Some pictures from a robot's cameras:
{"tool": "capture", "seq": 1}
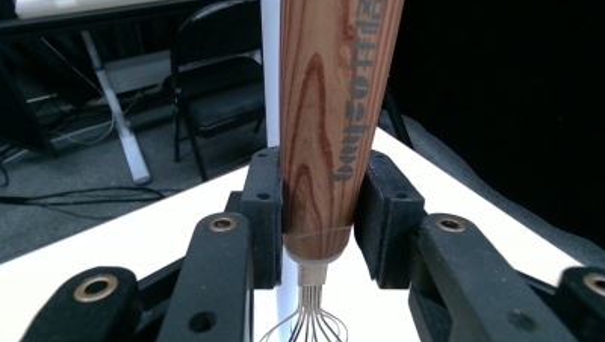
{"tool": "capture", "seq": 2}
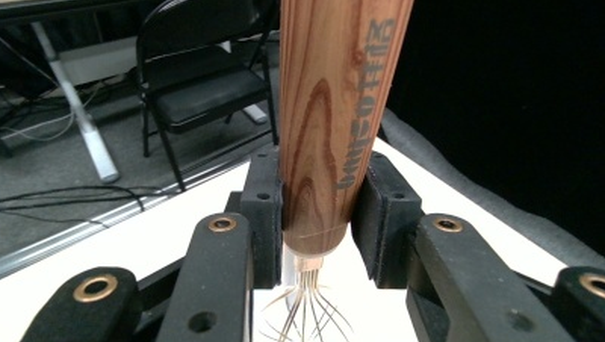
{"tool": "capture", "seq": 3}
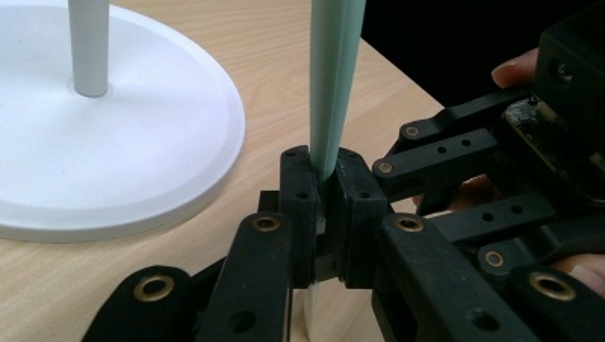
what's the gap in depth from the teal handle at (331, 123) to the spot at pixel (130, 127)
Around 0.12 m deeper.
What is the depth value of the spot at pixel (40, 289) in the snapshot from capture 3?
0.14 m from the camera.
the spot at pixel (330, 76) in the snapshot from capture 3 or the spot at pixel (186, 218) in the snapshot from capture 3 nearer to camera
The spot at pixel (330, 76) in the snapshot from capture 3 is nearer.
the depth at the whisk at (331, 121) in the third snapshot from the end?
0.08 m or so.
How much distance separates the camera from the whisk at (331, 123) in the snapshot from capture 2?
0.08 m from the camera.
